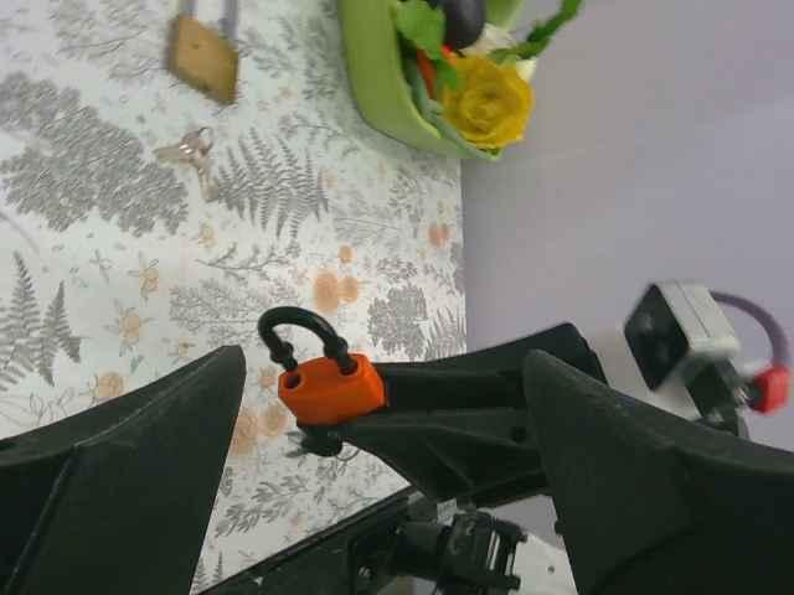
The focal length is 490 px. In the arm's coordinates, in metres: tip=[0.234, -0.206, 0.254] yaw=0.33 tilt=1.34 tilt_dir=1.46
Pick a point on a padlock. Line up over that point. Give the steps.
Padlock: pixel (205, 58)
Going straight down, the gripper lands at: (8, 375)
Gap right in the image ~ 0.086 m
Gap up in the image ~ 0.244 m
Image right, in the arm's axes = (cos(yaw), sin(yaw)) = (cos(0.33), sin(0.33)) = (0.946, 0.324)
Image up, in the arm's axes = (-sin(yaw), cos(yaw)) = (-0.324, 0.946)
Move = gap right * image right + gap up * image up = 0.086 * (0.946, 0.324) + 0.244 * (-0.324, 0.946) = (0.002, 0.259) m
Target = tip + move = (0.234, -0.206) + (0.002, 0.259) = (0.236, 0.053) m
Length of the move = sqrt(0.002**2 + 0.259**2) = 0.259 m
Lined up already (within 0.02 m)? 0.259 >= 0.02, so no
